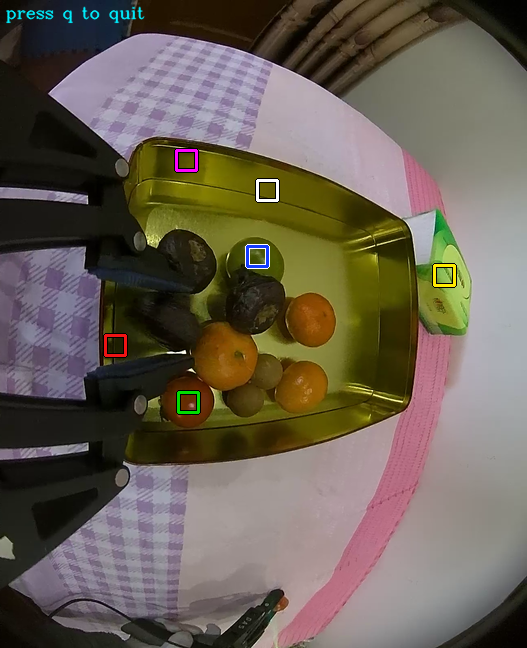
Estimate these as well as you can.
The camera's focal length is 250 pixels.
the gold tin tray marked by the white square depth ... 7 in
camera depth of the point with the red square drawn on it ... 5 in
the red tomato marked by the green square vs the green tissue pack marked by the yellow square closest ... the red tomato
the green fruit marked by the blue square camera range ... 6 in
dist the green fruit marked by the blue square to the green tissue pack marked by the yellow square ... 8 in
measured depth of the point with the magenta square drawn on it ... 5 in
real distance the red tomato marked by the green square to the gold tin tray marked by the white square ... 6 in
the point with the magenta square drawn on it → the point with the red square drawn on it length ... 5 in
